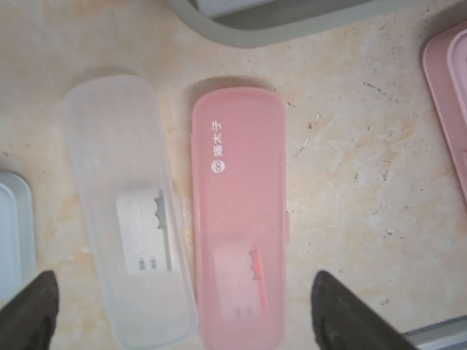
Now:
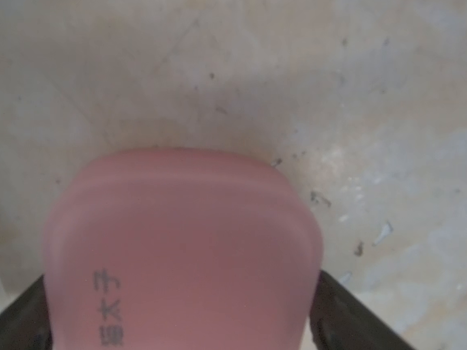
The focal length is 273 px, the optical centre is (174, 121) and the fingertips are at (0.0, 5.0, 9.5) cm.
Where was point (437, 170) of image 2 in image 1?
[330, 90]
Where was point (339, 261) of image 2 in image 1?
[303, 132]
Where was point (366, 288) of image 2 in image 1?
[317, 144]
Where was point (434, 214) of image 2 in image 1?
[333, 108]
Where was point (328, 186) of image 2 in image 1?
[293, 99]
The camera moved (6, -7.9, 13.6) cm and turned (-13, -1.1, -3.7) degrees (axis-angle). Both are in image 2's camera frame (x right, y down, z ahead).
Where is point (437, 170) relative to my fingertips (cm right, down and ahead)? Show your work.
In image 1: (330, 90)
Lens distortion: small
Without the rotation = (330, 90) rotated by (13, 1.1, 3.7) degrees = (349, 35)
Disparity in y = 35 - 170 = -135 px
Pixels from centre = 35 - 121 = -86 px
Depth = (focal length × move down - pixels from centre × move ahead) / disparity = (273 × (-7.9) - (-86) × 13.6) / (-135) = (-2156.7 - (-1169.6)) / (-135) = -987.1 / (-135) = 7.3 cm
Right of the camera = (x - centre x) × depth / focal length = (437 - 174) × 7.3 / 273 = 7.0 cm
Down from the camera = (y - centre y) × depth / focal length = (170 - 121) × 7.3 / 273 = 1.3 cm
Offset = (right, down, depth) - fingertips = (7.0, 1.3, 7.3) - (0.0, 5.0, 9.5) = (7.0, -3.7, -2.2) cm
If I closed now, would that point be between the fingertips? no
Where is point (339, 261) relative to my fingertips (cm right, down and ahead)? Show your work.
In image 1: (303, 132)
Lens distortion: small
Without the rotation = (303, 132) rotated by (13, 1.1, 3.7) degrees = (312, 78)
Disparity in y = 78 - 261 = -183 px
Pixels from centre = 78 - 121 = -43 px
Depth = (focal length × move down - pixels from centre × move ahead) / disparity = (273 × (-7.9) - (-43) × 13.6) / (-183) = (-2156.7 - (-584.8)) / (-183) = -1571.9 / (-183) = 8.6 cm
Right of the camera ≈ 5.2 cm
Down from the camera ≈ 4.1 cm
Offset = (right, down, depth) - fingertips = (5.2, 4.1, 8.6) - (0.0, 5.0, 9.5) = (5.2, -0.9, -0.9) cm
If I closed now, would that point be between the fingertips? no
